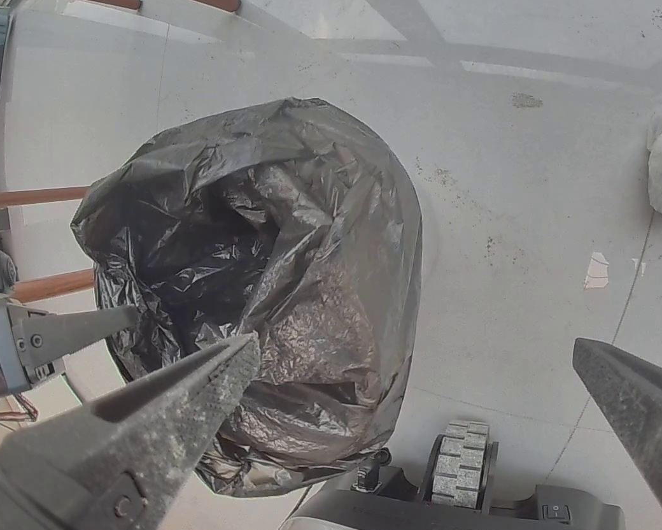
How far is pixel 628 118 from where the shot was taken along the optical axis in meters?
0.207

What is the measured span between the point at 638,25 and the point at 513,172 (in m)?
0.203

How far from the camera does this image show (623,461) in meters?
0.330

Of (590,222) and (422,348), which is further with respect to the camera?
(422,348)

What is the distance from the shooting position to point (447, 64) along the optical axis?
28.2 centimetres

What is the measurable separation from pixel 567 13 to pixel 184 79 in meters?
0.550

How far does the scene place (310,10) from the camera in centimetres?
33.8

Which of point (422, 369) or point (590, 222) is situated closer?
point (590, 222)

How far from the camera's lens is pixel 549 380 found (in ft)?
1.139

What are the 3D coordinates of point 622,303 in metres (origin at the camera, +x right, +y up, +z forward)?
(0.306, -0.060, 0.273)

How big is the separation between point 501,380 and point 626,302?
7.06 inches

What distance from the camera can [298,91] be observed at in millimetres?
384

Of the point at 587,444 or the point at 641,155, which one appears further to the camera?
the point at 587,444

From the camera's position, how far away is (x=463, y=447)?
0.352 meters

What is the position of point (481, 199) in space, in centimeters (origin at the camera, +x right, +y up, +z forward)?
(15.6, 6.5, 31.6)

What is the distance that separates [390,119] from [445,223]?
0.436 ft

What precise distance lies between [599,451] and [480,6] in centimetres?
58.8

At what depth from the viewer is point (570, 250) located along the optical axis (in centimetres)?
28.6

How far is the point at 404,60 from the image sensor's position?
304mm

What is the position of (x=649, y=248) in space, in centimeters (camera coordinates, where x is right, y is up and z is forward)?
(31.9, -0.2, 23.9)

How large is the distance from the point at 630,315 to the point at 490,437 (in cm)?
25.7
